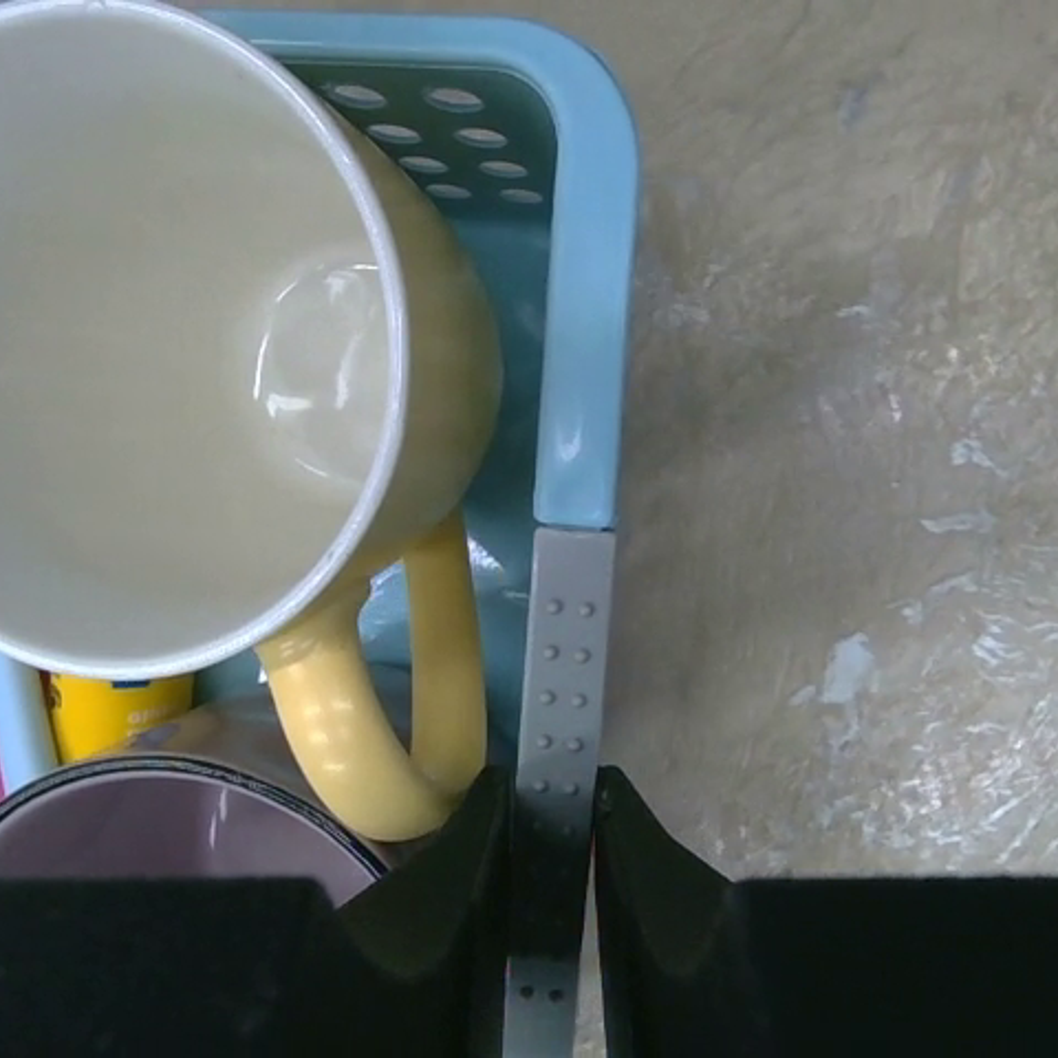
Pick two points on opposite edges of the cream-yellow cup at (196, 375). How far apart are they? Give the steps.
Actual size ≈ 7.7 cm
Edge pixels: (47, 669), (330, 111)
Size in the image = √((330 − 47)² + (669 − 111)²) = 626 px
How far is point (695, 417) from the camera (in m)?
0.21
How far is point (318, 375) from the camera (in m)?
0.18
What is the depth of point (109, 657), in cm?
12.0
